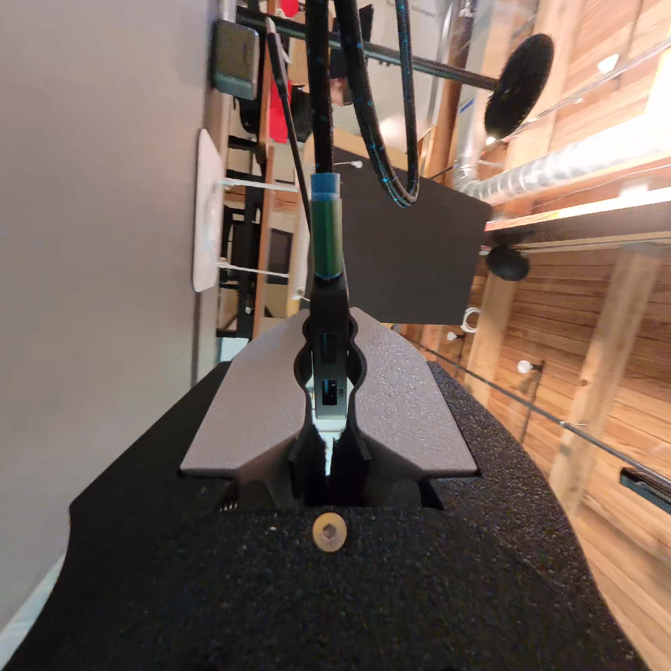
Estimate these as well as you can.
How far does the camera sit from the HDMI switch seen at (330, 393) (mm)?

113 millimetres.

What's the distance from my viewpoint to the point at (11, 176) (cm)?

12.7 centimetres.

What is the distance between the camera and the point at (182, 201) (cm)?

35.0 centimetres.

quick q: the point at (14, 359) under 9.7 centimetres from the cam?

No.

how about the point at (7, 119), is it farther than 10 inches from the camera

No.

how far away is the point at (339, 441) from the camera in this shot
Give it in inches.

3.4 inches.

